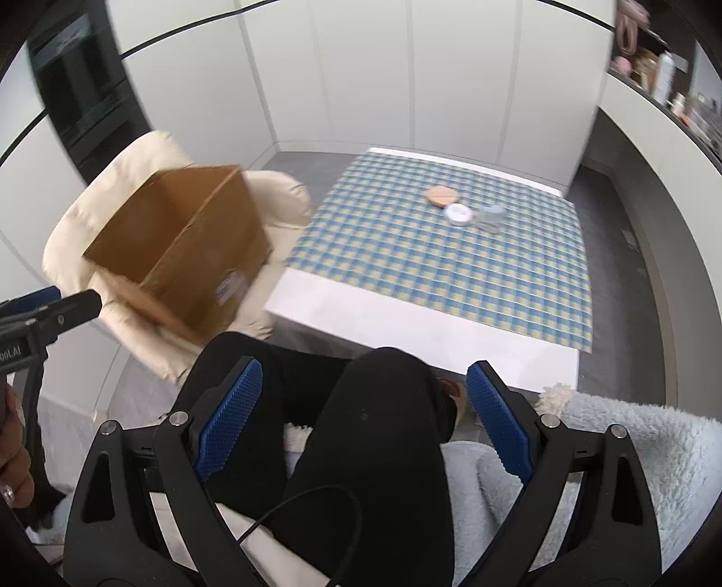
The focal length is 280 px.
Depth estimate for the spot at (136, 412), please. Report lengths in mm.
785 mm.
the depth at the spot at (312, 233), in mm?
549 mm.
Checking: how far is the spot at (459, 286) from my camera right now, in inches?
17.8 in.
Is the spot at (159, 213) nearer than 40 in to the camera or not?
Yes.
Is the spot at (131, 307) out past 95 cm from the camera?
No.
